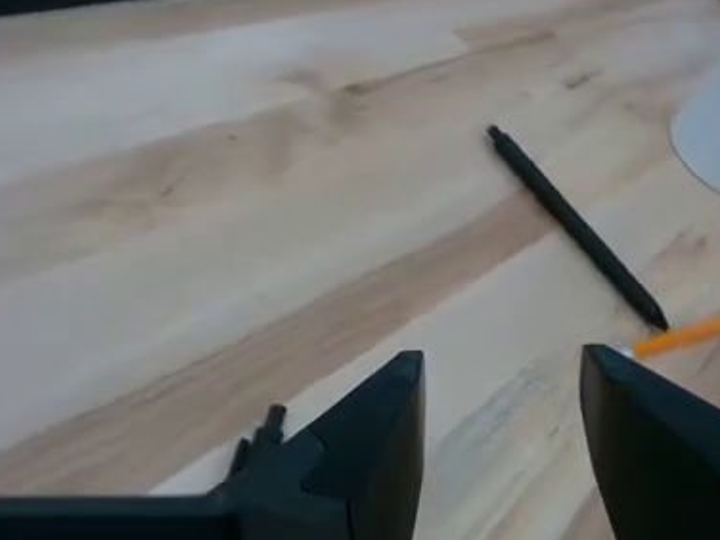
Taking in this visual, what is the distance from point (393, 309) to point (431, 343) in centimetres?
2.2

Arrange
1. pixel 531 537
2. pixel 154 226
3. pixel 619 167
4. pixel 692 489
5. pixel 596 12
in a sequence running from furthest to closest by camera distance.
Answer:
pixel 596 12 → pixel 619 167 → pixel 154 226 → pixel 531 537 → pixel 692 489

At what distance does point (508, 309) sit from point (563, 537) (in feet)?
0.325

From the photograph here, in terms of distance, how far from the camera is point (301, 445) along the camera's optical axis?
72mm

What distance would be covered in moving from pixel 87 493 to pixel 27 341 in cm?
5.4

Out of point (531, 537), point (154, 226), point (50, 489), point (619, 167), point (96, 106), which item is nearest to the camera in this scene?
point (50, 489)

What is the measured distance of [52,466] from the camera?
0.197 m

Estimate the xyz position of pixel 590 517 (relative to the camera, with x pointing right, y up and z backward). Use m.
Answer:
(0.087, -0.094, -0.225)

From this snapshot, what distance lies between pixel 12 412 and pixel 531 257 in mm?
219

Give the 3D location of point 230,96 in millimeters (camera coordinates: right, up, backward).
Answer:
(-62, 85, -315)

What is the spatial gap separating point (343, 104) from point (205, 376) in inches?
6.80

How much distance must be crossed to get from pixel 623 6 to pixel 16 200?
0.497 meters

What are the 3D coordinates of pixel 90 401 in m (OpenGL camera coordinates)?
(-0.085, -0.042, -0.211)

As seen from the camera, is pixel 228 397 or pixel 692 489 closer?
pixel 692 489

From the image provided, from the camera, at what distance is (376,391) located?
88 mm

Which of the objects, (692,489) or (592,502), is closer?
(692,489)

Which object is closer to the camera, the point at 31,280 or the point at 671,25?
the point at 31,280

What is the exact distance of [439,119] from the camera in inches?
13.74

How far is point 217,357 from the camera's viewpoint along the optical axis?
23.0cm

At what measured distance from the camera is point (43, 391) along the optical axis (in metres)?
0.210

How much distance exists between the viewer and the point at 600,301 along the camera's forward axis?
293 mm

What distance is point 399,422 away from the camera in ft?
0.256

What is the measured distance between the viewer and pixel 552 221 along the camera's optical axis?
321mm
